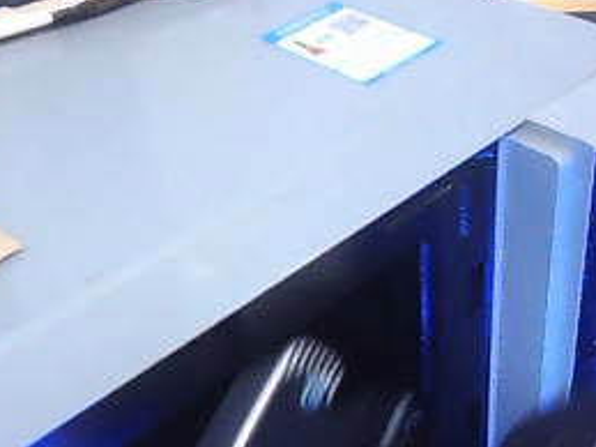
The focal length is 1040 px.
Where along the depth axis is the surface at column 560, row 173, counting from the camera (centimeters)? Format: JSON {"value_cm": 37.2}
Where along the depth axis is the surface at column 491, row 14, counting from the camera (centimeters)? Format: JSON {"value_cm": 44.7}
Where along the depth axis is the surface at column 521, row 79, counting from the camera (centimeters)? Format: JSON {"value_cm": 40.3}
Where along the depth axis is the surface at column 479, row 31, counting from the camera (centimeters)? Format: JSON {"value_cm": 43.6}
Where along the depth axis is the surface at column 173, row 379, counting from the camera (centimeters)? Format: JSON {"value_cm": 29.9}
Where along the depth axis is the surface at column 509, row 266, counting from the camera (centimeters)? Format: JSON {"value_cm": 40.8}
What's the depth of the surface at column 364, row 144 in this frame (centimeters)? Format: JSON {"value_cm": 37.6}
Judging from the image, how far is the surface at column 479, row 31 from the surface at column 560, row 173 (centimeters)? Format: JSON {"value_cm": 9.1}
